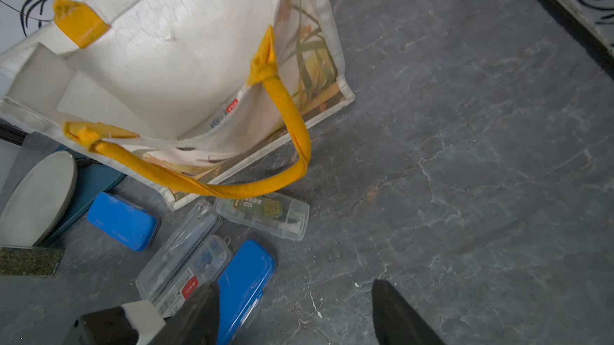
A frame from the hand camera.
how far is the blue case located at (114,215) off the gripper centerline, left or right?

Measured left/right from the fingertips, the blue case located at (114,215) sits 29.7 cm left.

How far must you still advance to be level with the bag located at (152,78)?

The gripper's remaining advance to be level with the bag located at (152,78) is 23.2 cm.

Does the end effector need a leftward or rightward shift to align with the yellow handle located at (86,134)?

To grasp the yellow handle located at (86,134), the jaws have to slide left.

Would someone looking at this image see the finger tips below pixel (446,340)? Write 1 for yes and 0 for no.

0.

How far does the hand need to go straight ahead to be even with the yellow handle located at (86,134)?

Moving straight along its axis, the tool tip reaches the level of the yellow handle located at (86,134) after 8.1 cm.

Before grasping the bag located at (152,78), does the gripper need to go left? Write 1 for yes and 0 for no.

1

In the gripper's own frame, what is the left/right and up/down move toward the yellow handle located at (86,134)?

Aligning the claw with the yellow handle located at (86,134) in the end effector's frame takes 13.8 cm left and 3.2 cm up.

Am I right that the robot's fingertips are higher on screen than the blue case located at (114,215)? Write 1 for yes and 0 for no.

0.

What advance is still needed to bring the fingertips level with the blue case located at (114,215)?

The approach-axis offset between the TCP and the blue case located at (114,215) is 23.9 cm.

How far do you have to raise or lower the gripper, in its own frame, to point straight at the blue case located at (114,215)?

The up/down offset of the blue case located at (114,215) from the tool axis, in the gripper's frame, is 16.1 cm down.

